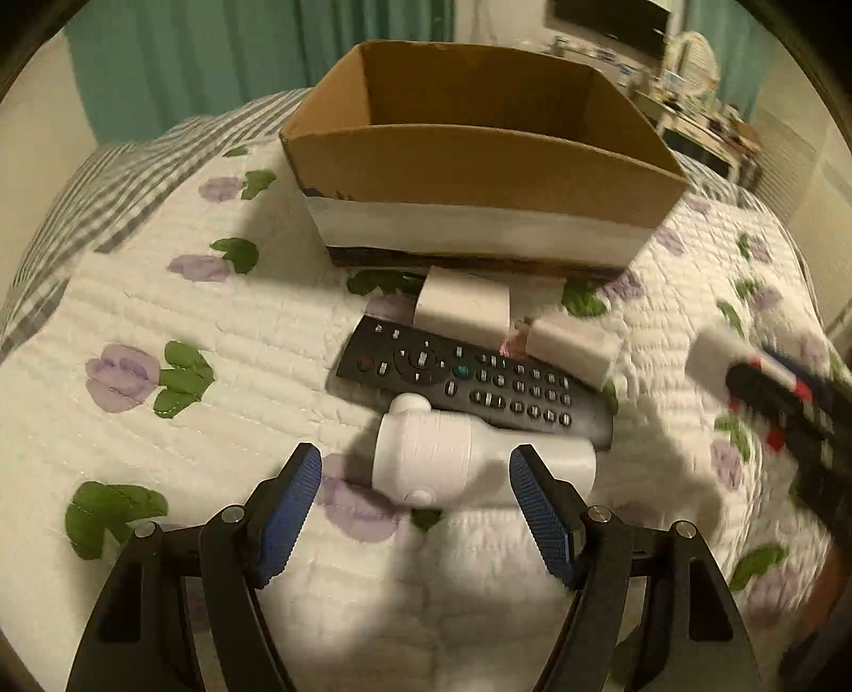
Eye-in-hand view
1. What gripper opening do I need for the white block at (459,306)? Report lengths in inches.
2.0 inches.
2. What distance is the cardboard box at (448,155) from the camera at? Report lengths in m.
0.127 metres.
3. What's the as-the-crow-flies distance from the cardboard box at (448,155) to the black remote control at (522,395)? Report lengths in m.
0.121 metres.
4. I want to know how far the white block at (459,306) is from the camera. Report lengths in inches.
6.8 inches.
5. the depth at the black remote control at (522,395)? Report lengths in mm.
156 millimetres.
